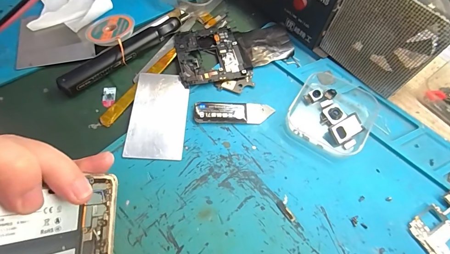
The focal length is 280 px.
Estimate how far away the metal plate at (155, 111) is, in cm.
23.1
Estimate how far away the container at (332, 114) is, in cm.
23.4
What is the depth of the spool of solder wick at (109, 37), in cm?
26.2
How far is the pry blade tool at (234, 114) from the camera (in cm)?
23.4
